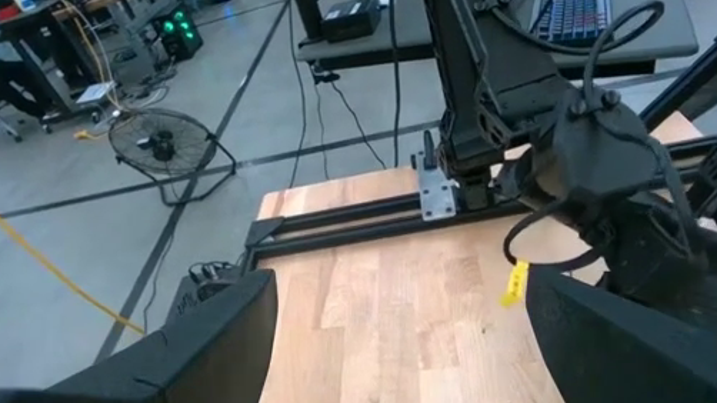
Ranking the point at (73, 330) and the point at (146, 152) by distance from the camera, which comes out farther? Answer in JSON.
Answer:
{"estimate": "point at (146, 152)"}
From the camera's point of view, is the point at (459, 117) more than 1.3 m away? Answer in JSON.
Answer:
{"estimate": false}
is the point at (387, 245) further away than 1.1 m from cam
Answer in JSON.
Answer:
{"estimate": false}
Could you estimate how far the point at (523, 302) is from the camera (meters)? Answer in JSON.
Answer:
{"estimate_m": 0.592}
